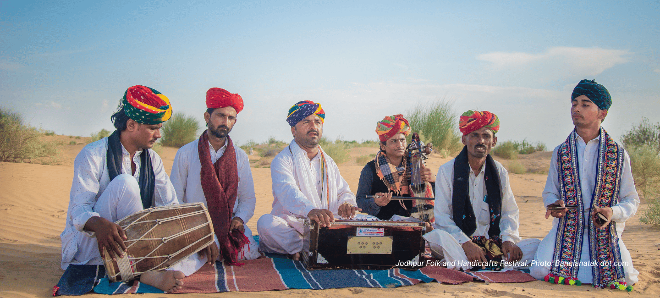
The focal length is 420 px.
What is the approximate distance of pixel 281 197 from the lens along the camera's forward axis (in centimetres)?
420

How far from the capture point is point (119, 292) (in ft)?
9.87

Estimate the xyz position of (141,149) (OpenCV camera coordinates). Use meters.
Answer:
(-1.64, 0.01, 3.68)

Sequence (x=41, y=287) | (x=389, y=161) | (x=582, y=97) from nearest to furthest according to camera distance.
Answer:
1. (x=41, y=287)
2. (x=582, y=97)
3. (x=389, y=161)

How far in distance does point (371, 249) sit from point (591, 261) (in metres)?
1.89

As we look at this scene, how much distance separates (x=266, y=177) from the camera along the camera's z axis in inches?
525

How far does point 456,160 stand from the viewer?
13.7 ft

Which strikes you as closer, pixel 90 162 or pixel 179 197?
pixel 90 162

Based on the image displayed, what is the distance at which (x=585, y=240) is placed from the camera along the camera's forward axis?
12.2ft

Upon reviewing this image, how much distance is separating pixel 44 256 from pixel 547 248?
4.86 m

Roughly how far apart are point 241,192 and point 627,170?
3646 millimetres

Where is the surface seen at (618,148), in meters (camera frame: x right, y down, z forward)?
(2.53, -0.01, 3.69)

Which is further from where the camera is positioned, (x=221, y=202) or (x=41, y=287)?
(x=221, y=202)

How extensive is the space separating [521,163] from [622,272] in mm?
19087

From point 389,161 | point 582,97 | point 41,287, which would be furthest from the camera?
point 389,161

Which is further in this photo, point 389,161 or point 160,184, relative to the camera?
point 389,161

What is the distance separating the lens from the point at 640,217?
7.38m

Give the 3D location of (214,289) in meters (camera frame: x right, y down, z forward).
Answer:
(-0.87, 1.06, 3.18)

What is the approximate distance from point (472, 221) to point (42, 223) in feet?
19.0

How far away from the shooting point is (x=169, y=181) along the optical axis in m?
3.84

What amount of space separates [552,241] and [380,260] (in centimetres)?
156

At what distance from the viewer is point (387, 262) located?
383 cm

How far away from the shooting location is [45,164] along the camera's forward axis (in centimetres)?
1271
